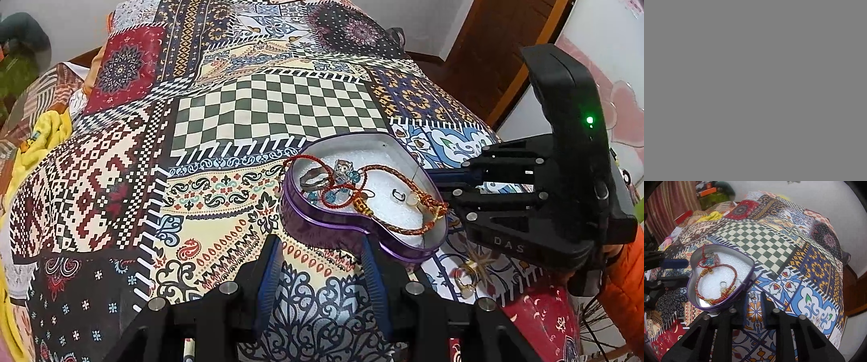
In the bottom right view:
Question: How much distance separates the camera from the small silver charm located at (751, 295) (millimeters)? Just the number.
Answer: 129

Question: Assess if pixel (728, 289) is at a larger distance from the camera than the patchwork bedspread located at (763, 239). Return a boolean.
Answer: False

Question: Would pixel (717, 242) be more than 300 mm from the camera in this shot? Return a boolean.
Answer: False

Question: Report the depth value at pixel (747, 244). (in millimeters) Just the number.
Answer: 178

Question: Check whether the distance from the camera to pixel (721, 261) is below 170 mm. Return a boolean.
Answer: True

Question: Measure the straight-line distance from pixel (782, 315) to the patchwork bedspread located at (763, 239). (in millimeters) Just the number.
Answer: 164

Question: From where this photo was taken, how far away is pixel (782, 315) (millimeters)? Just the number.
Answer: 71

